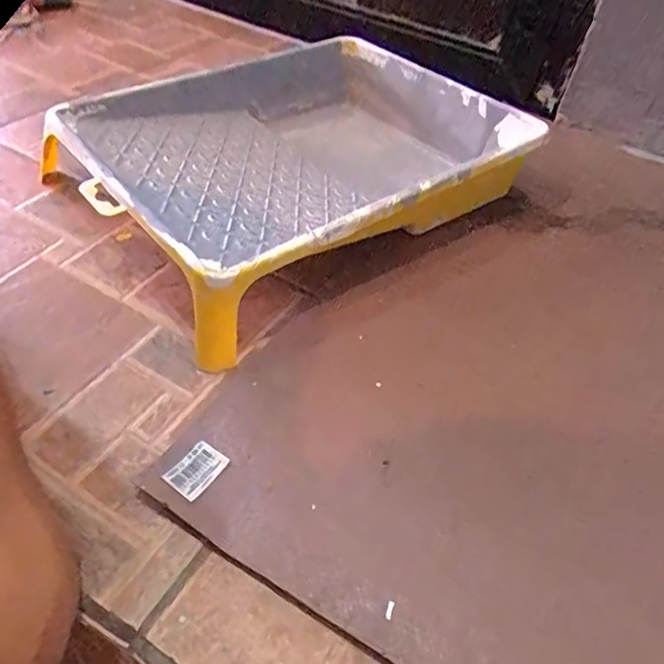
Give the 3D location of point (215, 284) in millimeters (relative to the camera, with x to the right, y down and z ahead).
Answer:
(-65, -26, 315)

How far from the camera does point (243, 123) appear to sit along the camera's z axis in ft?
1.689

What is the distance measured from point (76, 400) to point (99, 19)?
599 millimetres

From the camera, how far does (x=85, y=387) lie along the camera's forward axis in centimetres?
33.2

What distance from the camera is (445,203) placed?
0.453 m

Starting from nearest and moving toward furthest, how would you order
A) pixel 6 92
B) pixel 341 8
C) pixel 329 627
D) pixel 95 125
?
pixel 329 627
pixel 95 125
pixel 6 92
pixel 341 8

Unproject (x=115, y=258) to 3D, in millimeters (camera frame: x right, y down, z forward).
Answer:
(-153, -52, 402)

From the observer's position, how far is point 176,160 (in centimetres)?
42.5

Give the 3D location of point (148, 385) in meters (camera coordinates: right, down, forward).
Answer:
(-0.107, 0.031, 0.332)

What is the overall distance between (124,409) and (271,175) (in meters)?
0.219

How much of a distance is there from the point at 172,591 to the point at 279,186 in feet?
0.958

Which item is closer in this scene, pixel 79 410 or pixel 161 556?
pixel 161 556

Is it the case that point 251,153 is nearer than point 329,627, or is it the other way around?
point 329,627

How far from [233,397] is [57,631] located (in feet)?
0.465

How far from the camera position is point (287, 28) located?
29.14 inches

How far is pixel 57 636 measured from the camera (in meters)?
0.224

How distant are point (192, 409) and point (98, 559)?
0.091m

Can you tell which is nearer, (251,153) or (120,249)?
(120,249)

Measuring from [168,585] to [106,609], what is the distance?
0.027m

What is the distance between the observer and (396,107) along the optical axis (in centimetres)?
56.1

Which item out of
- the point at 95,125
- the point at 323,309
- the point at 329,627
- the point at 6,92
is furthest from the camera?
the point at 6,92

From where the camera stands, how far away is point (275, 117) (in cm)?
54.9

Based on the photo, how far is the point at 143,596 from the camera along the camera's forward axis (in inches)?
10.05
